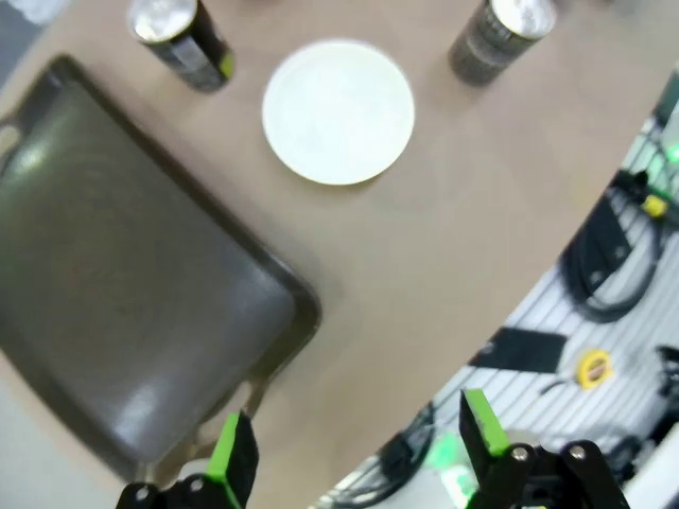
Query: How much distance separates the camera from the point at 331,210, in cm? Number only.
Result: 32.4
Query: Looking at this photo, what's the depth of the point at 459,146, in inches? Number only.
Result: 12.8
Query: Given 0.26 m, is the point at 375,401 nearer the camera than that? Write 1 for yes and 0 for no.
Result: 0
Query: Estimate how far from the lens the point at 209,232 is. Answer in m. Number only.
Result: 0.318
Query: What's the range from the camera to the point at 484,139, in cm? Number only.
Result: 32.5
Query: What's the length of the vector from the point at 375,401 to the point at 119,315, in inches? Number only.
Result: 9.9
